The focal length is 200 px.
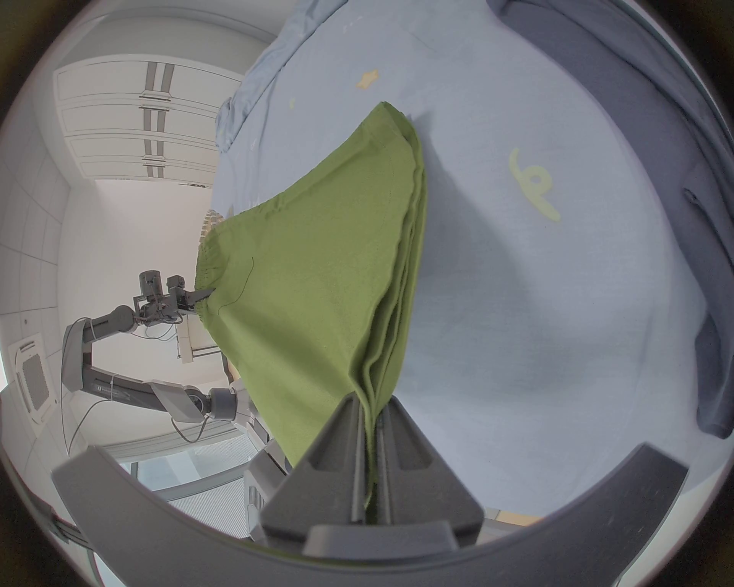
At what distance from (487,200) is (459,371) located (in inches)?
4.56

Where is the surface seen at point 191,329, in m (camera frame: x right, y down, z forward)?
(-2.686, 0.562, 2.392)

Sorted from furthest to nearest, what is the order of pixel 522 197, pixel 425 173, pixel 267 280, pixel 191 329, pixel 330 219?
pixel 191 329 > pixel 267 280 > pixel 330 219 > pixel 425 173 > pixel 522 197

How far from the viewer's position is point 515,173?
0.307 ft

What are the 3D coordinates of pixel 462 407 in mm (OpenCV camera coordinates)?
(69, 82, 122)

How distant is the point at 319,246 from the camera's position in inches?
7.42

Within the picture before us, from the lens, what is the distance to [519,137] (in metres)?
0.087

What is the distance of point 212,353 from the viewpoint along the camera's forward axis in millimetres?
2631

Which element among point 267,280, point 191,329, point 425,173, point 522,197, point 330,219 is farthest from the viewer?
point 191,329

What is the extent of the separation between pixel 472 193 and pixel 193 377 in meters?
3.870

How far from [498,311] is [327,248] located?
5.88 inches

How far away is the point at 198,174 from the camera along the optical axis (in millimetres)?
1498

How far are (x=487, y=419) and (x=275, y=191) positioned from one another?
0.412 m

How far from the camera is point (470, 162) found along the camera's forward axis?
112mm

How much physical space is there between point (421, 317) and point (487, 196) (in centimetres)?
9.6

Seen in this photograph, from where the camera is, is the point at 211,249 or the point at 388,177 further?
the point at 211,249

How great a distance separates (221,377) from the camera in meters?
2.750

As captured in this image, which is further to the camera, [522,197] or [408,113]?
[408,113]

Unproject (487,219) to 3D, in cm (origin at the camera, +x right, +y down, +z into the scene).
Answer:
(7.7, -4.7, 10.9)

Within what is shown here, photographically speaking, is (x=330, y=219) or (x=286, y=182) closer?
(x=330, y=219)

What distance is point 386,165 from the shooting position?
14.0 cm

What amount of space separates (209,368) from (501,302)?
383.3 centimetres

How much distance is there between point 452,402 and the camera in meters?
0.127
